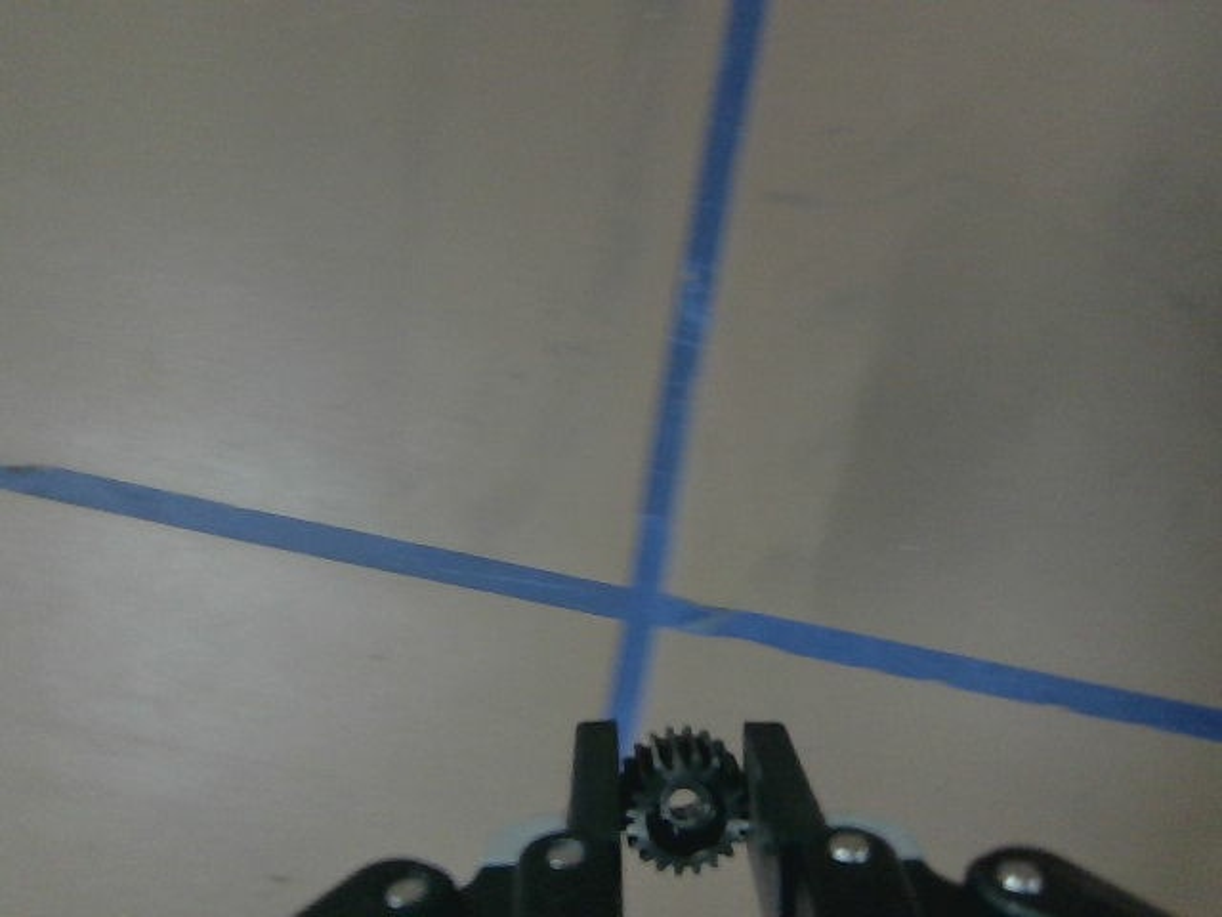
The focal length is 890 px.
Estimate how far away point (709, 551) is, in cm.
24.9
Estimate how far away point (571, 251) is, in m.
0.24
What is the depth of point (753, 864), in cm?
11.0
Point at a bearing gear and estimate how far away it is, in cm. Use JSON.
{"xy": [684, 788], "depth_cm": 13.9}
